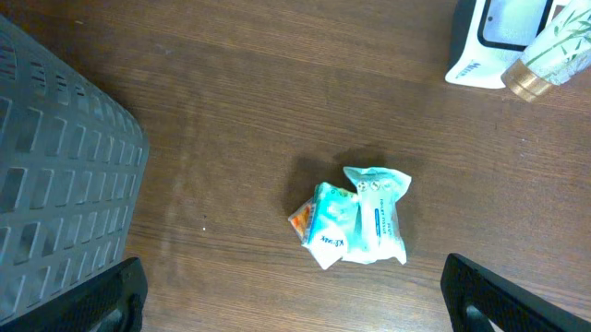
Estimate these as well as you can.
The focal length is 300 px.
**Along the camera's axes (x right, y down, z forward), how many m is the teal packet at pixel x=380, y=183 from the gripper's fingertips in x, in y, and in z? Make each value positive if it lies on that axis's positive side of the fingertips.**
(0.101, -0.014, 0.258)

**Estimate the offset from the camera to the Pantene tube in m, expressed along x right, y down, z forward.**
(0.234, -0.118, 0.254)

